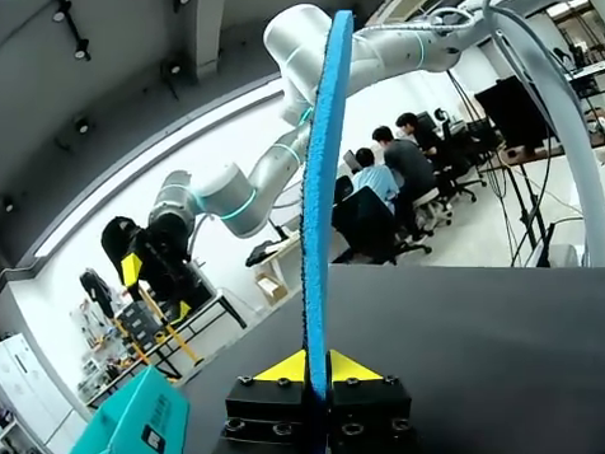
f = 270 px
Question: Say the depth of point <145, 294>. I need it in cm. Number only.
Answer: 196.2

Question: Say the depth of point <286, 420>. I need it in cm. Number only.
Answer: 6.7

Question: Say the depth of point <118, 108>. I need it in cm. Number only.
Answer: 254.0

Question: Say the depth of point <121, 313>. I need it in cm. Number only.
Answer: 226.6

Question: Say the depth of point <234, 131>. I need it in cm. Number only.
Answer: 335.2

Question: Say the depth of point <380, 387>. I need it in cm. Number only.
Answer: 7.5

